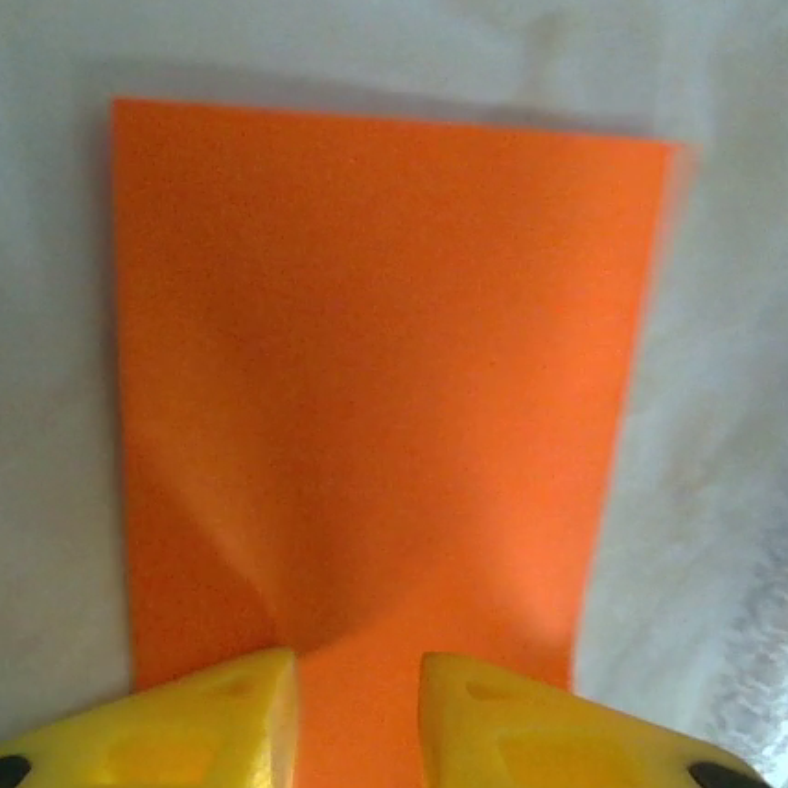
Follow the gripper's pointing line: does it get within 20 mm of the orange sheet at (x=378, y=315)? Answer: no
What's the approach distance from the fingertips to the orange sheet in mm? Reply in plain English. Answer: 12 mm along the approach axis.
